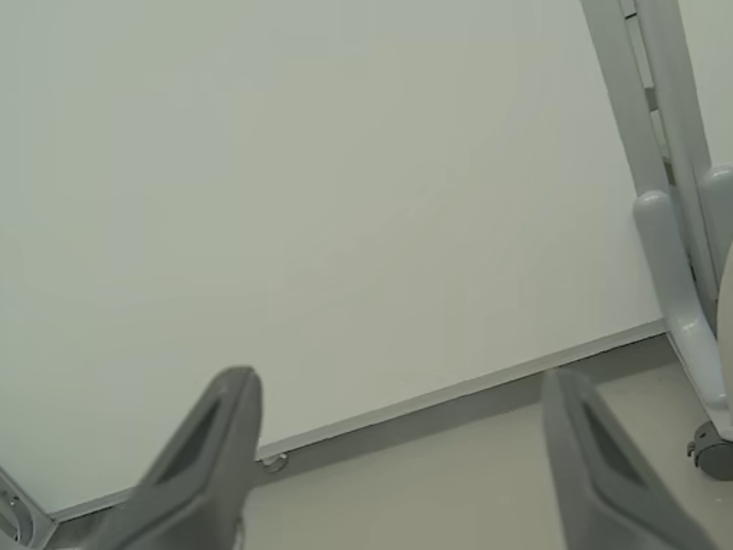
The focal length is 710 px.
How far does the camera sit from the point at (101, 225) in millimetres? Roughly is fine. About 818 mm.
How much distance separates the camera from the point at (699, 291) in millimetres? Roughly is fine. About 777 mm.
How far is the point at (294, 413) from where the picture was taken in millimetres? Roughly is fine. About 918 mm.
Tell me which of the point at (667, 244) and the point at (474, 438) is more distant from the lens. The point at (474, 438).
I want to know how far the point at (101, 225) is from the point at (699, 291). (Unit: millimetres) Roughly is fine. About 677 mm.
